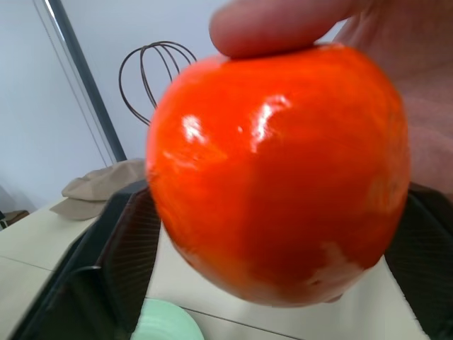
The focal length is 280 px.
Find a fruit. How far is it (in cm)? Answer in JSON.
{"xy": [279, 170], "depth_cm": 5.3}
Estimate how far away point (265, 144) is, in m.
0.053
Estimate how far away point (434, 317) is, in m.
0.064
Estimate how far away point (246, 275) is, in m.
0.062
